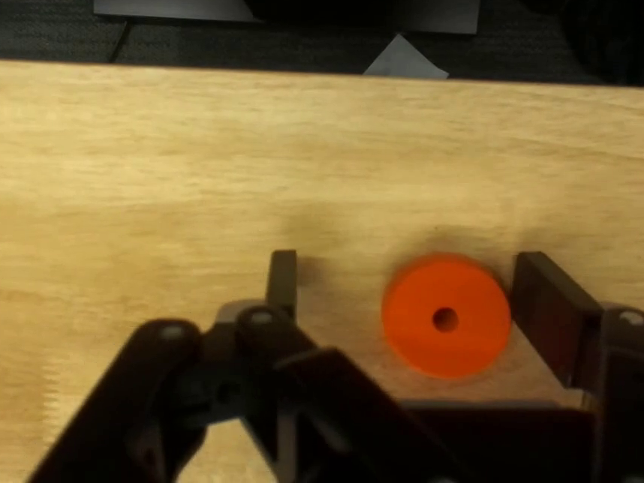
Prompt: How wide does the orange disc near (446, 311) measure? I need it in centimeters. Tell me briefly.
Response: Maybe 3.7 cm.

